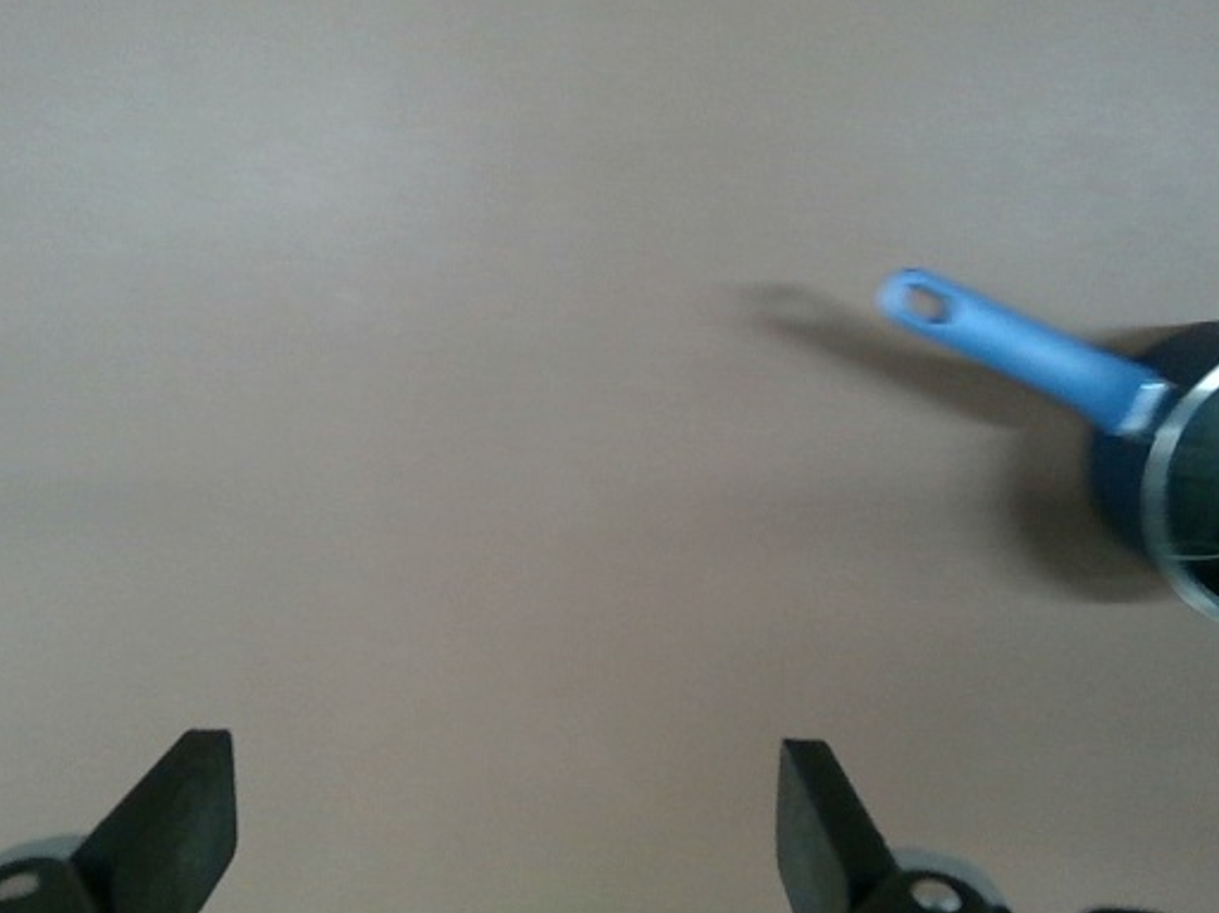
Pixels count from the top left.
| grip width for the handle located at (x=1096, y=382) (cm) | 3.0 |
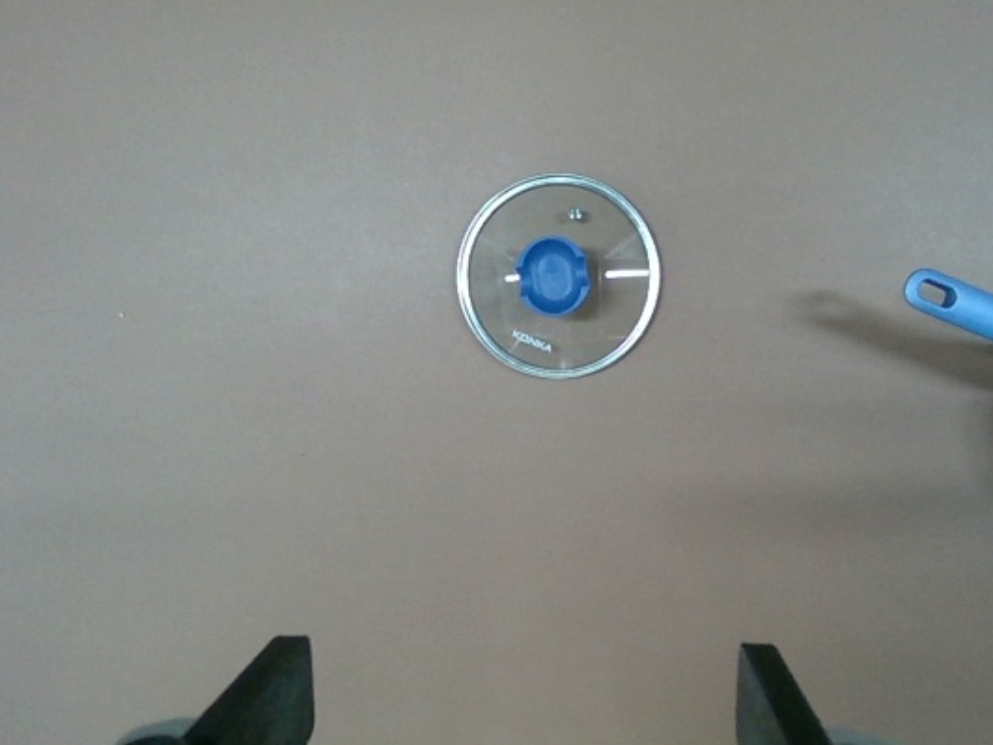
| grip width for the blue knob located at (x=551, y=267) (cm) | 5.4 |
